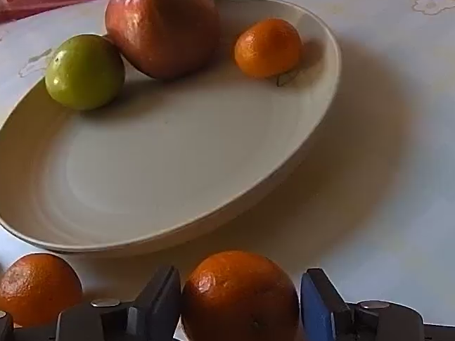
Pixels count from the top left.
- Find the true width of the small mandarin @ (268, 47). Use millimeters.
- 36 mm
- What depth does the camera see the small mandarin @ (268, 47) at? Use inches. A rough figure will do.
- 10 in
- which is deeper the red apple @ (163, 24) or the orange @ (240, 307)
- The red apple
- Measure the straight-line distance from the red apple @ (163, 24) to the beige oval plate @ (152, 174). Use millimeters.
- 87 mm
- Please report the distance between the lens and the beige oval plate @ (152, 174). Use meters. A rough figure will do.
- 0.26 m
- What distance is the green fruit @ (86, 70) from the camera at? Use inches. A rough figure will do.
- 12 in
